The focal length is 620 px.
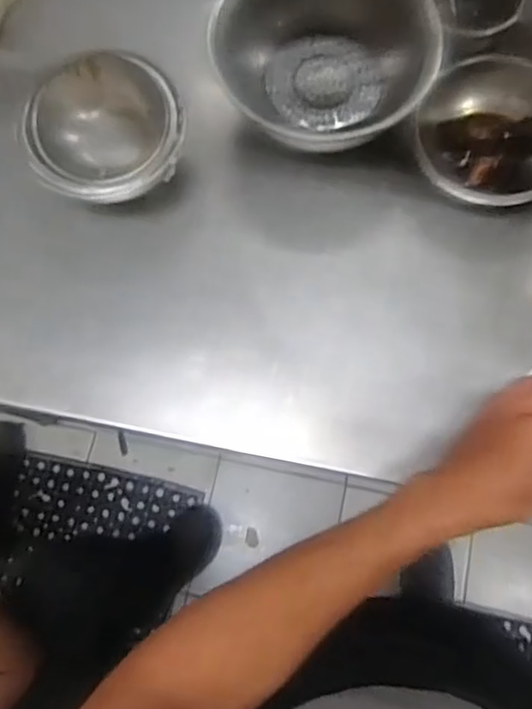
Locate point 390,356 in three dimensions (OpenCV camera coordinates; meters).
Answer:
(0.126, 0.001, 0.621)

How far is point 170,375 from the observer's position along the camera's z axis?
629 mm

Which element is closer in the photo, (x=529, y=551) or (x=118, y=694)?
(x=118, y=694)

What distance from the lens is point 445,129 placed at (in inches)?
25.92

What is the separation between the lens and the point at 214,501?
4.730 feet

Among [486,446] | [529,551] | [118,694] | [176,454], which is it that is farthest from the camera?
[176,454]

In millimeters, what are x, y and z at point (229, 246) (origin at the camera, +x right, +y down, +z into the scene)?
(-39, -116, 672)

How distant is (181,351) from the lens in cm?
63.9

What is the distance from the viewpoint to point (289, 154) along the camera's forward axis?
70.0cm

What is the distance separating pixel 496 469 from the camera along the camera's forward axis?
0.454m

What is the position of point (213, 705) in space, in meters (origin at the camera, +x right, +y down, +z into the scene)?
(-0.032, 0.217, 0.398)

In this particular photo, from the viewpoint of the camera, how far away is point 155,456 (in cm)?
152.2

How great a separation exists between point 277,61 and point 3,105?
289mm

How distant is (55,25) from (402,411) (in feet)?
2.013

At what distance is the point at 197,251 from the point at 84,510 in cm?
95.9

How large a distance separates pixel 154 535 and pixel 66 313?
2.844ft

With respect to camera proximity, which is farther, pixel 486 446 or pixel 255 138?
pixel 255 138

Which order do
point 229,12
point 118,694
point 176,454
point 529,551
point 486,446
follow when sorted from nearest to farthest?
point 118,694
point 486,446
point 229,12
point 529,551
point 176,454

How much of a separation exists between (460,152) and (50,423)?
1.153 metres

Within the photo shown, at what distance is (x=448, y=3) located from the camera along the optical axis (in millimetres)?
654

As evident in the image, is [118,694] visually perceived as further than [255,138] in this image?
No

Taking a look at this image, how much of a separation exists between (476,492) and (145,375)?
33.9cm

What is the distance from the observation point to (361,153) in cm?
68.5
